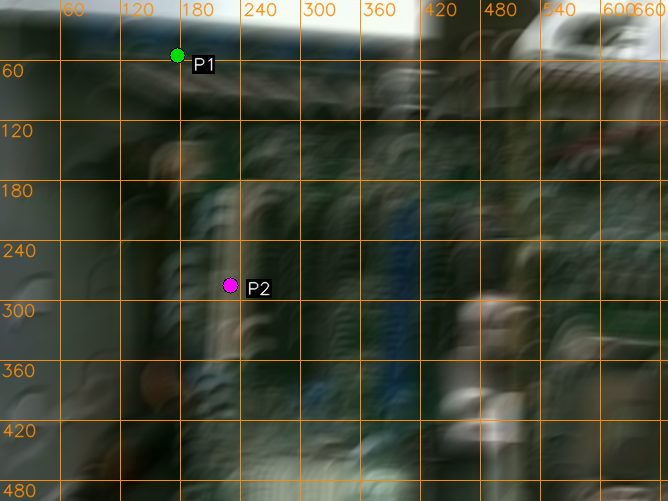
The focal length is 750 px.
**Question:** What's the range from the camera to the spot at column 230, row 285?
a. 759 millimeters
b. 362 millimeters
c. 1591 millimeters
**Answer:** b.

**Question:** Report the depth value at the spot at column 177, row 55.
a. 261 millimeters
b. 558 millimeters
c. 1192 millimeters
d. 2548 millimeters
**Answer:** a.

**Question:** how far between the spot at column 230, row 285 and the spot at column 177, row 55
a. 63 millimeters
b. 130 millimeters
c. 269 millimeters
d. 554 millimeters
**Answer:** b.

